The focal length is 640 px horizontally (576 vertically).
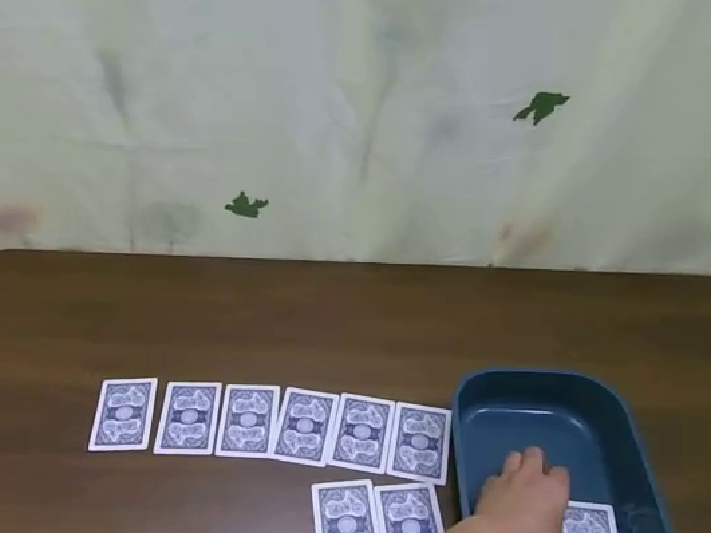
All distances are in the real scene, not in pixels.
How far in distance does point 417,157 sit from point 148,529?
476 mm

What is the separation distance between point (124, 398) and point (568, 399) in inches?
17.40

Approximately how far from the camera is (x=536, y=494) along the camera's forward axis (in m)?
0.530

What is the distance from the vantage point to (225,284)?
0.810 meters

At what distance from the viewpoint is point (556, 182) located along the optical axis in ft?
2.383

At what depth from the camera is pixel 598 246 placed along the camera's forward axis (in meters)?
0.812

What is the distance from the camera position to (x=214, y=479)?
609 millimetres

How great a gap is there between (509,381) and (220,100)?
41.0 centimetres

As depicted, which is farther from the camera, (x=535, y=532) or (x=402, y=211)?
(x=402, y=211)

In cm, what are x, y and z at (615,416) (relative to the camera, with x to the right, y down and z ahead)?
(23.7, 15.2, 60.7)

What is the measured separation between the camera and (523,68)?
59.6 centimetres

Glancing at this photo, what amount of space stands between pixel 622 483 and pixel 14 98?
70.5cm

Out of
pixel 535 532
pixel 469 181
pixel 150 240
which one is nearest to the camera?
pixel 535 532

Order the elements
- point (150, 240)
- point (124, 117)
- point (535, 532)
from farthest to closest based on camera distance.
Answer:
point (150, 240) > point (124, 117) > point (535, 532)

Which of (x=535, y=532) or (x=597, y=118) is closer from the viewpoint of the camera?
(x=535, y=532)

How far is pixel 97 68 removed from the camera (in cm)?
59.0

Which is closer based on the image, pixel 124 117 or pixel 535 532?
pixel 535 532

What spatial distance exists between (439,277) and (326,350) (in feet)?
0.637

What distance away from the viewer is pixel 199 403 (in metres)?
0.663

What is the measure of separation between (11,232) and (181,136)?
288 mm

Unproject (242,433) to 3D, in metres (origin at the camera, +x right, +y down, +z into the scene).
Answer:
(-0.113, 0.185, 0.641)

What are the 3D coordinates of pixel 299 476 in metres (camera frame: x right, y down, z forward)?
(-0.054, 0.223, 0.616)

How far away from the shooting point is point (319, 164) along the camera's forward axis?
0.694m
